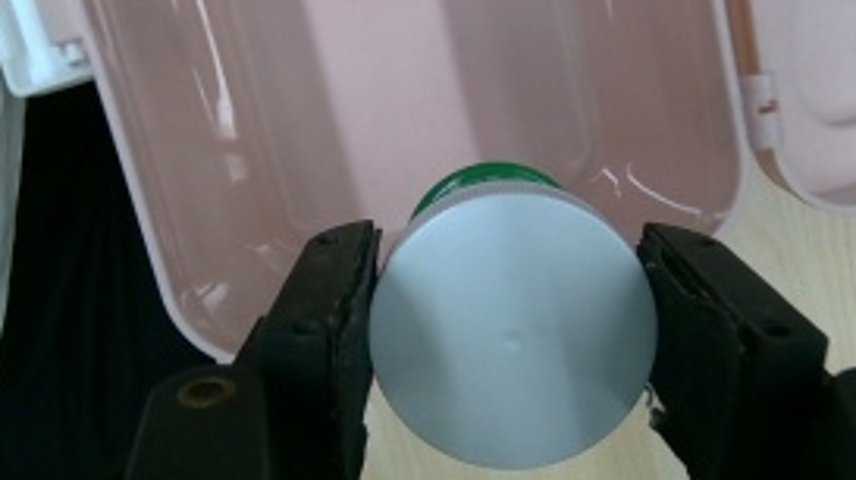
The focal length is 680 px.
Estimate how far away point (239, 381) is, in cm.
6.7
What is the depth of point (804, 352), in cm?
6.5
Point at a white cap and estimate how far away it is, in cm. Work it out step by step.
Pixel: (515, 305)
Edge pixels: (371, 324), (653, 324)
Span in the image = 653 − 371 = 282 px
Physical span ≈ 3.3 cm
Distance = focal length × physical span / span in the image = 680 × 3.3 / 282 = 8.0 cm
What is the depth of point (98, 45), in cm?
16.7
